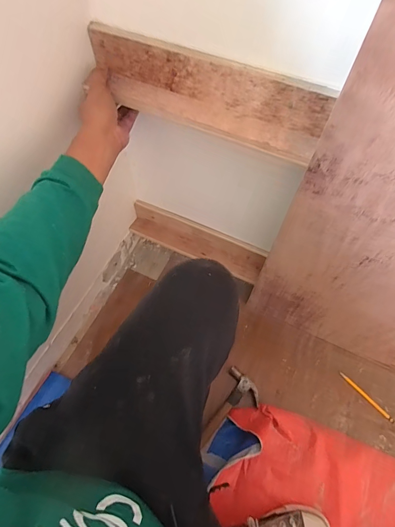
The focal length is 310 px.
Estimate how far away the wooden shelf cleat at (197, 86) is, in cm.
46.1
